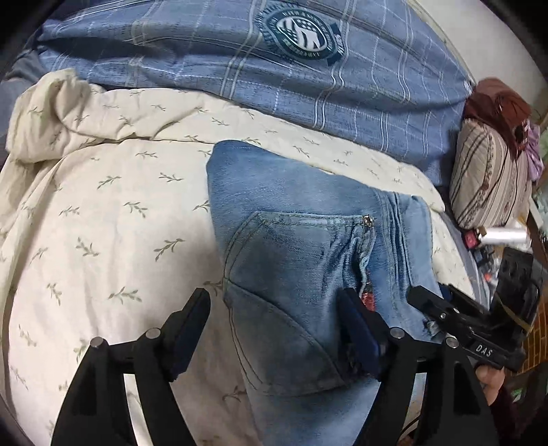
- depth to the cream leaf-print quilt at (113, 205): 14.9 cm.
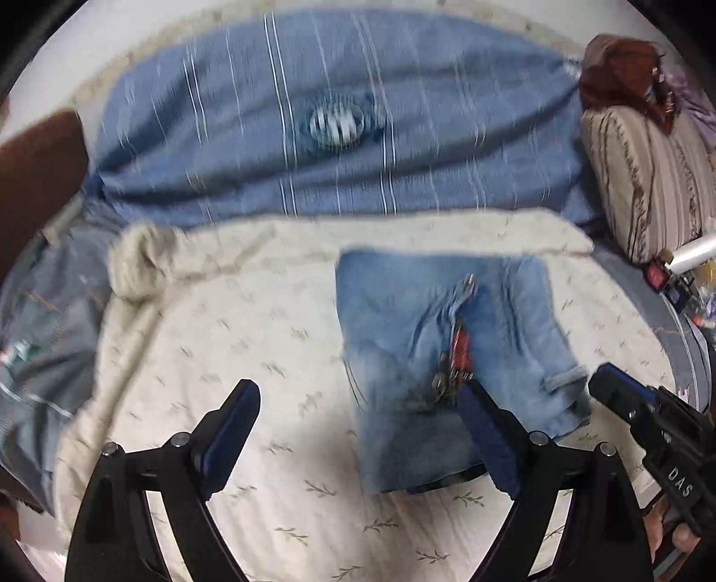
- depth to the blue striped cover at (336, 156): 39.0 cm.
